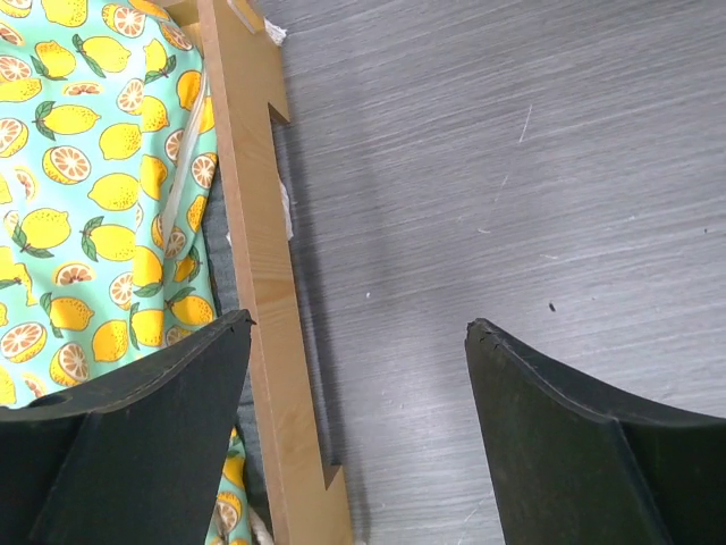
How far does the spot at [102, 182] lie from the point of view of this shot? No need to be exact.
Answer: About 9 inches.
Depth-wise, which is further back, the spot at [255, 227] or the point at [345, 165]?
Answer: The point at [345, 165].
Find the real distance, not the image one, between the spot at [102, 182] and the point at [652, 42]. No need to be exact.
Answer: About 14 inches.
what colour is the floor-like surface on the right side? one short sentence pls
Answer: It's grey.
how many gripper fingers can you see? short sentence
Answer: Two gripper fingers are visible.
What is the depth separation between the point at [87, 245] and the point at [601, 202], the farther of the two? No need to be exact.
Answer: About 3 inches.
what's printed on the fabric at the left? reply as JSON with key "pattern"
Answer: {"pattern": "lemons and citrus slices with green leaves"}
